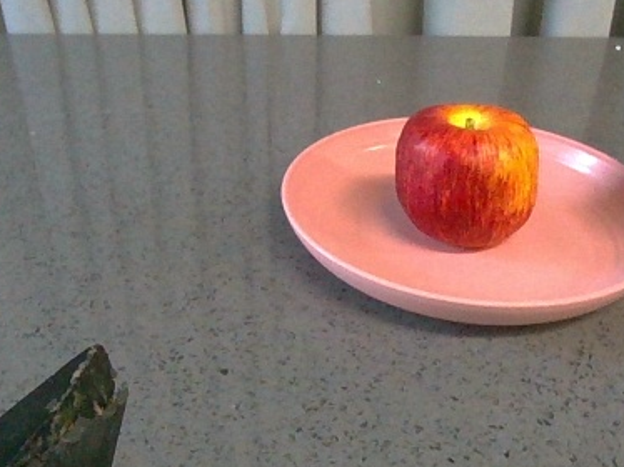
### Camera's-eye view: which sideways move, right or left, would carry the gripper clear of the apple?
Left.

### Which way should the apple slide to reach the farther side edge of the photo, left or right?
Left.

